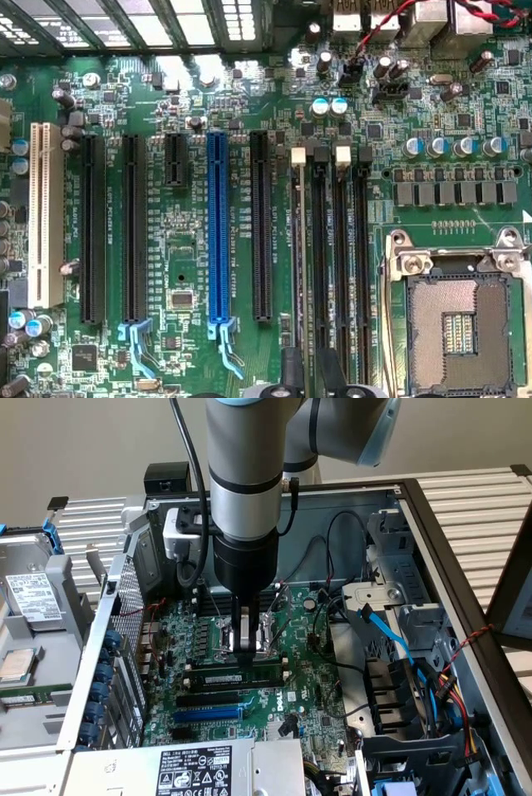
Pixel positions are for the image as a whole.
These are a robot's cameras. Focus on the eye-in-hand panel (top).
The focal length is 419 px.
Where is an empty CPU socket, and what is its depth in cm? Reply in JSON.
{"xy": [466, 329], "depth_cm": 20.4}
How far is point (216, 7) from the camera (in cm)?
17.0
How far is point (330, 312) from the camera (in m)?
0.204
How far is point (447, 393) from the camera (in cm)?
20.2
